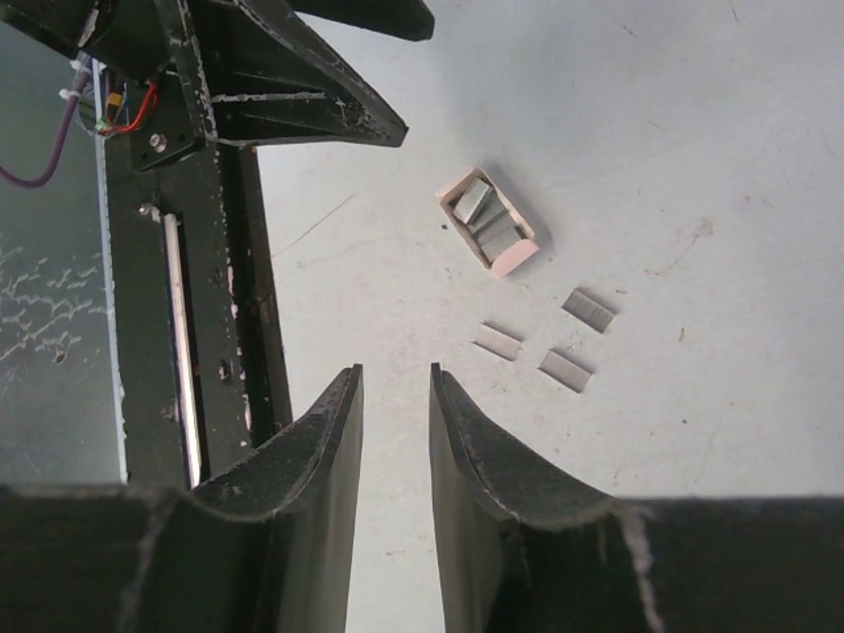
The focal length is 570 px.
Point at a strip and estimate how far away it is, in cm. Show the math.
Location: (557, 365)
Edges: (544, 358), (584, 383)
Size in the image = √((584 - 544)² + (383 - 358)²) = 47 px
Real size ≈ 2.5 cm
Depth = focal length · real size / size in the image = 570 · 2.5 / 47 = 30.3 cm
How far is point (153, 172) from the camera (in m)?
0.461
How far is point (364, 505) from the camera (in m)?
0.353
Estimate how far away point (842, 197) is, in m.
0.270
